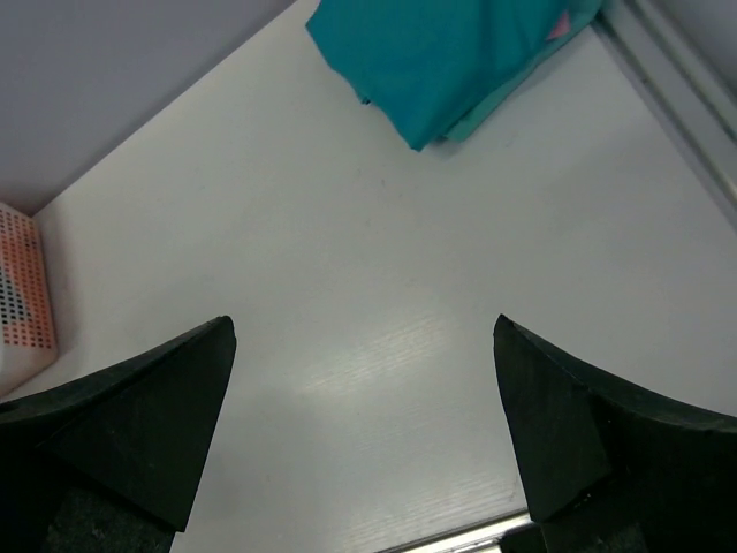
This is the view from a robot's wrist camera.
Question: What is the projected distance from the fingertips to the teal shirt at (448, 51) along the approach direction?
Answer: about 359 millimeters

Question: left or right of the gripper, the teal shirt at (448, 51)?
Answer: right

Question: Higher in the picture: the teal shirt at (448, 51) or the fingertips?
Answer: the teal shirt at (448, 51)

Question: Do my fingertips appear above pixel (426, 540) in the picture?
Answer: yes

